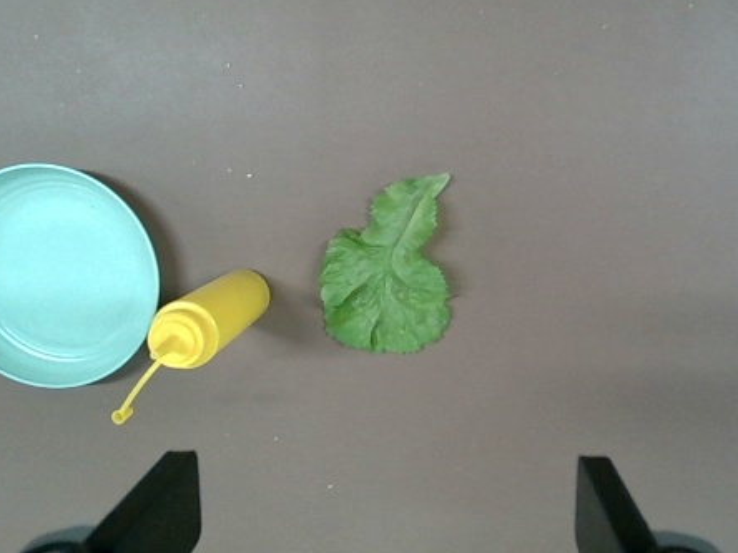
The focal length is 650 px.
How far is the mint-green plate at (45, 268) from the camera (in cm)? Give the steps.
Real span ≈ 19.6 cm
Opposite edges: (47, 165), (47, 386)
Span in the image = 386 - 165 = 221 px
Distance = focal length · real span / span in the image = 650 · 19.6 / 221 = 57.6 cm
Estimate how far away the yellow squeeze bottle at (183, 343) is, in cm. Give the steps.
Real span ≈ 4.6 cm
Opposite edges: (160, 311), (200, 366)
Span in the image = √((200 - 160)² + (366 - 311)²) = 68 px
Distance = focal length · real span / span in the image = 650 · 4.6 / 68 = 44.0 cm
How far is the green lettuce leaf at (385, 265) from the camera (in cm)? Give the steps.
Real span ≈ 14.4 cm
Opposite edges: (385, 188), (385, 351)
Span in the image = 351 - 188 = 163 px
Distance = focal length · real span / span in the image = 650 · 14.4 / 163 = 57.4 cm
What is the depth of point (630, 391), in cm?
57.3
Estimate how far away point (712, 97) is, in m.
0.538
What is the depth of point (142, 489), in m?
0.129
